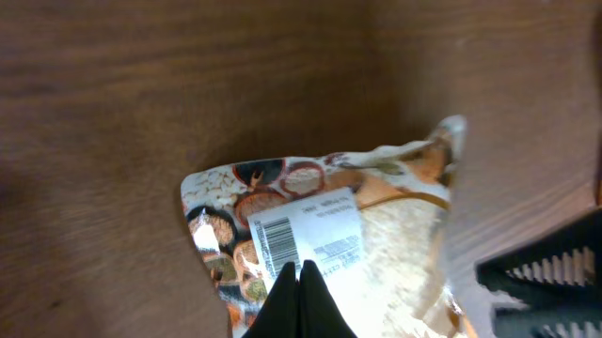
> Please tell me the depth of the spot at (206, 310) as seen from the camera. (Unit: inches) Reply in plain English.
About 5.7 in from the camera.
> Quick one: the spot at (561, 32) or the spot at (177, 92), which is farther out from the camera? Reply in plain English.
The spot at (561, 32) lies farther out.
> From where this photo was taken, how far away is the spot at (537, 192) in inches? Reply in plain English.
Its depth is about 11.1 in.
